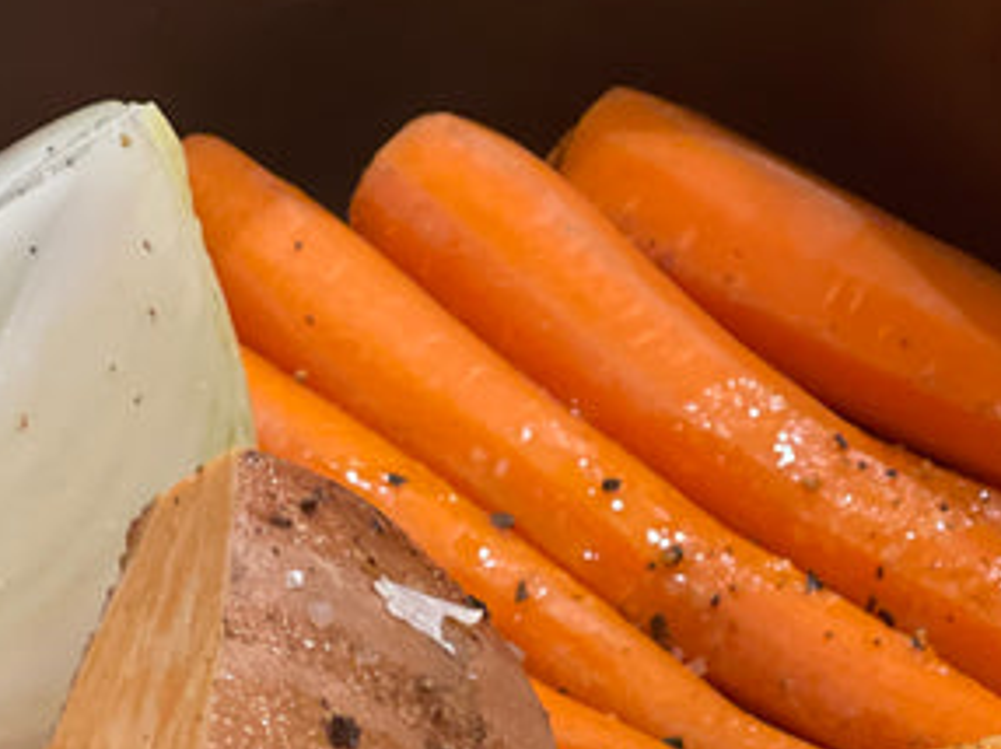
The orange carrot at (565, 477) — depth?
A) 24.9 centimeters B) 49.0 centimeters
B

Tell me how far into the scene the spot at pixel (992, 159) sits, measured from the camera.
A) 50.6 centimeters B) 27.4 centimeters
A

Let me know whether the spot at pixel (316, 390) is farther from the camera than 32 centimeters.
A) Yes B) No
A

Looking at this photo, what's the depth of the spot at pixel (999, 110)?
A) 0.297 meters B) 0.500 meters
B

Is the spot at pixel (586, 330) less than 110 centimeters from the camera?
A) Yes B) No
A

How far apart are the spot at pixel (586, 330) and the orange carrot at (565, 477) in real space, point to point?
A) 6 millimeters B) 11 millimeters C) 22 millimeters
C

